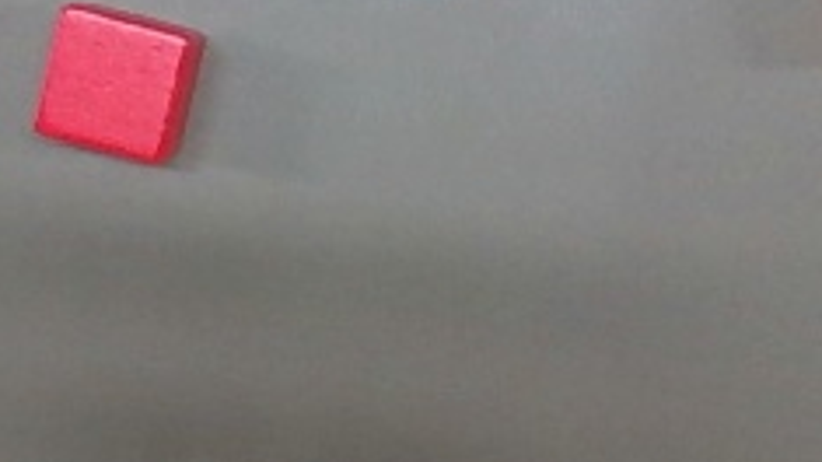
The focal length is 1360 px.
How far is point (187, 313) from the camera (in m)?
0.549
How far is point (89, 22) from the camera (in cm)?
48.1
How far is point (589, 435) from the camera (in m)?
0.555
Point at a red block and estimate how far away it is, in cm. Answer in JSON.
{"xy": [120, 71], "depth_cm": 48.3}
